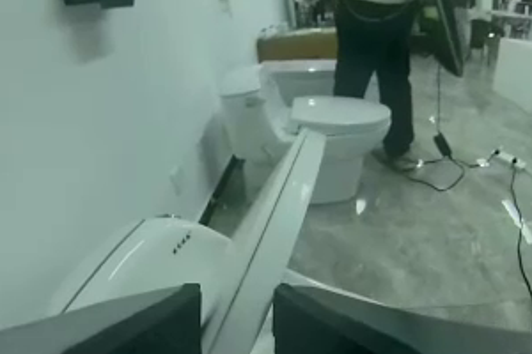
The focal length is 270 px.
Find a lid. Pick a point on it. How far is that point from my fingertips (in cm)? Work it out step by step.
Where the fingertips would meet: at (249, 278), depth ≈ 11.0 cm
Lid: at (325, 114), depth ≈ 110.1 cm
Forward = object depth - fingertip depth = 110.1 - 11.0 = 99.1 cm
Right of the fingertips ≈ 39.1 cm
Down from the fingertips ≈ -22.8 cm
Total distance = sqrt(forward^2 + right^2 + down^2) = sqrt(99.1^2 + 39.1^2 + (-22.8)^2) = 108.9 cm
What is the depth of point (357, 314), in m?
0.069
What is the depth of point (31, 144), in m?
0.460
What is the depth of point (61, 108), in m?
0.531
